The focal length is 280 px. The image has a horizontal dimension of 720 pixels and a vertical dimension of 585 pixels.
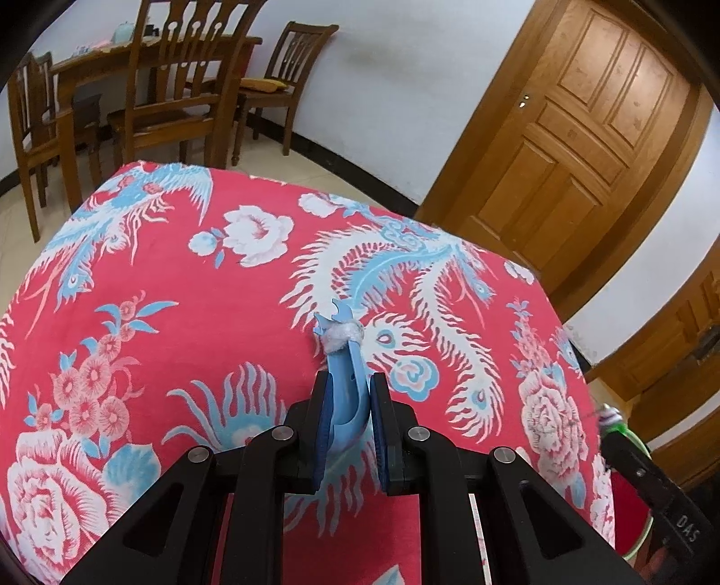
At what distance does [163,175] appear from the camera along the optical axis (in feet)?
0.682

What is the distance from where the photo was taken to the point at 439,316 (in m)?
0.217

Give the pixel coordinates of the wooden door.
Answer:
(580, 148)

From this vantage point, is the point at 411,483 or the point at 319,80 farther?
the point at 319,80

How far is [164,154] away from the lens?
1.146m

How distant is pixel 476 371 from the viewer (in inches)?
7.61

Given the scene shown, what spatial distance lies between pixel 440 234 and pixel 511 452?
284 millimetres

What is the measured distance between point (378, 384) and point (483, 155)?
4.973ft

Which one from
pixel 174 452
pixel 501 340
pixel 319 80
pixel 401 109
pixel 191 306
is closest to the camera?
pixel 174 452

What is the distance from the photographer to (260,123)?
156.5 cm

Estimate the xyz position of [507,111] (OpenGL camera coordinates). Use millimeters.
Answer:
(755, 963, -950)

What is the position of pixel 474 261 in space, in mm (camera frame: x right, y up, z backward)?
(141, 55, -301)

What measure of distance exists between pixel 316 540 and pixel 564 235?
159.1 cm

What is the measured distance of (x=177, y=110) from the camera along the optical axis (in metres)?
0.622

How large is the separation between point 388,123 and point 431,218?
56.1 centimetres

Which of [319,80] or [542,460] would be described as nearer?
[542,460]

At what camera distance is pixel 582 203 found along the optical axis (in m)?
0.971

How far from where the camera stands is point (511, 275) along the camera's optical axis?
32.4 cm
